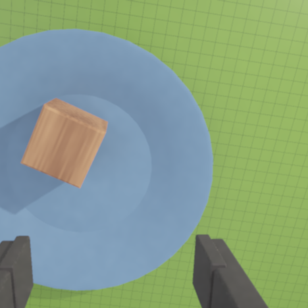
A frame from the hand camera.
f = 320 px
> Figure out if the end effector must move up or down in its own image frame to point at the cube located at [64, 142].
up
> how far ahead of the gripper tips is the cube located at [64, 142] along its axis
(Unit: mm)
83
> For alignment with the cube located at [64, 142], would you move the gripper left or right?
left
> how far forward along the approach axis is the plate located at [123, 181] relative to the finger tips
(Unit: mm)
125
